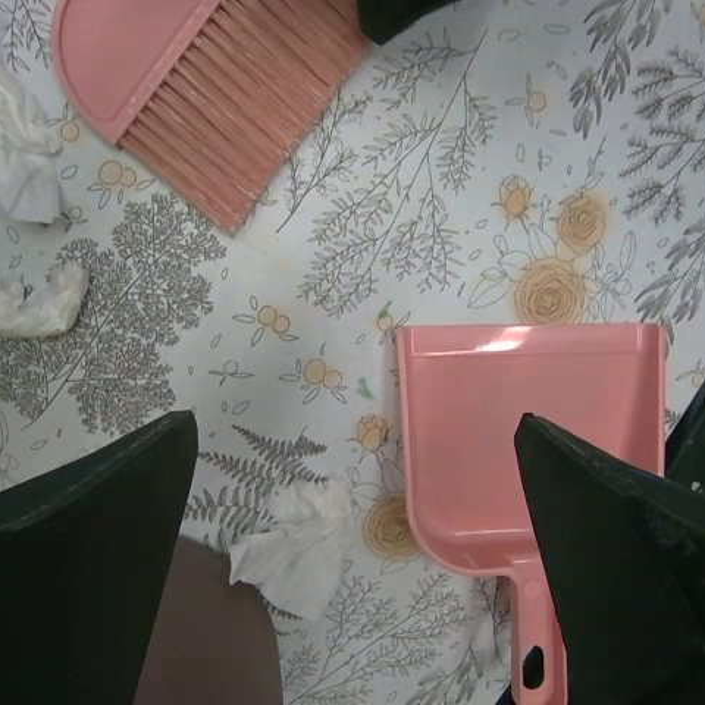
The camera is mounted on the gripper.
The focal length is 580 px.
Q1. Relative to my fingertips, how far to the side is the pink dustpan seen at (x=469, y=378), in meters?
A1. That's 0.057 m right.

